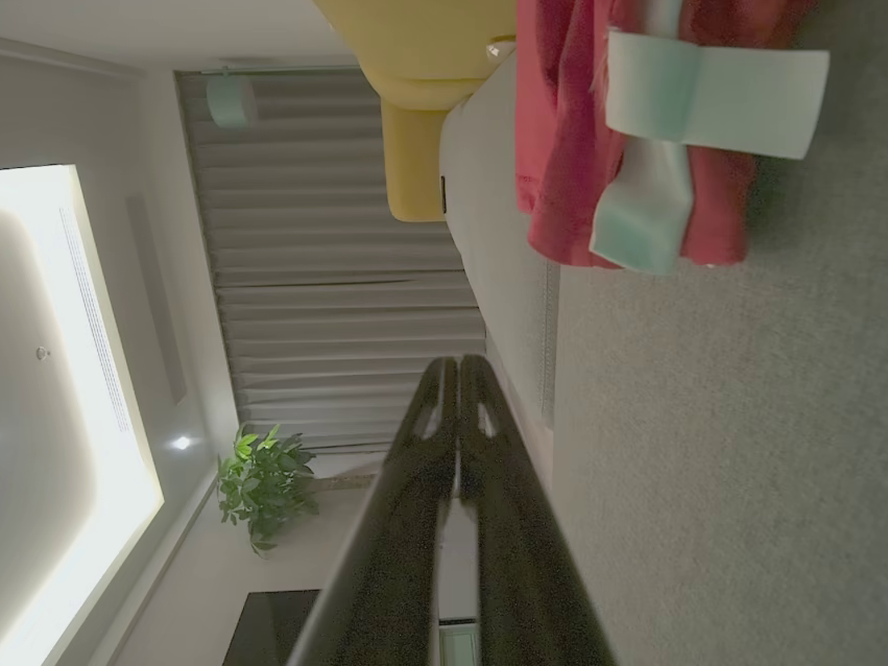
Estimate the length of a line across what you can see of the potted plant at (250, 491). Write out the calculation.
Physical size: about 59.4 cm
Edges: (219, 494), (308, 487)
Size in the image = sqrt((308 - 219)^2 + (494 - 487)^2) = 89 px
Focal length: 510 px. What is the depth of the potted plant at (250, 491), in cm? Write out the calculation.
Distance = focal length * physical size / size in the image = 510 * 59.4 / 89 = 340.4 cm
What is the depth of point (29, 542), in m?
2.52
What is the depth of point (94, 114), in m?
2.98
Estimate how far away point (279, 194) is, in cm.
371.5
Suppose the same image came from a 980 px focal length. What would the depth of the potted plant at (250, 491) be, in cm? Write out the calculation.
Distance = focal length * physical size / size in the image = 980 * 59.4 / 89 = 654.1 cm
